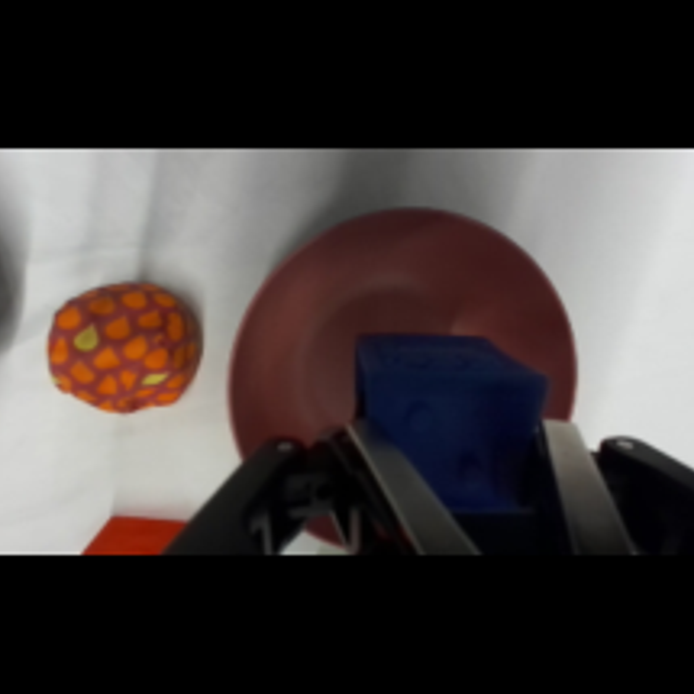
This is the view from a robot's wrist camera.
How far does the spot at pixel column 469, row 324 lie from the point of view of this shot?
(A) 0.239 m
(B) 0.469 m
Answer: A
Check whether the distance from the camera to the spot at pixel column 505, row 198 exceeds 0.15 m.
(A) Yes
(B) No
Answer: A
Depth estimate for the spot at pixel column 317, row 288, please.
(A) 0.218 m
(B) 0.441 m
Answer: A
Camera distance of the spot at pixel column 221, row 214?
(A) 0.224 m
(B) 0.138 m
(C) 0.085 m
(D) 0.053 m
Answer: A
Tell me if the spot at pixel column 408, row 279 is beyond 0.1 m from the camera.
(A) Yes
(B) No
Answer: A
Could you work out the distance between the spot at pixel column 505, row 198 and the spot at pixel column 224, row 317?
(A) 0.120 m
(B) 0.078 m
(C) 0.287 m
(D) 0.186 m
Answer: D
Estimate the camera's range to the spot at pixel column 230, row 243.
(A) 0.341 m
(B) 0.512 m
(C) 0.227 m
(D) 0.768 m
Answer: C
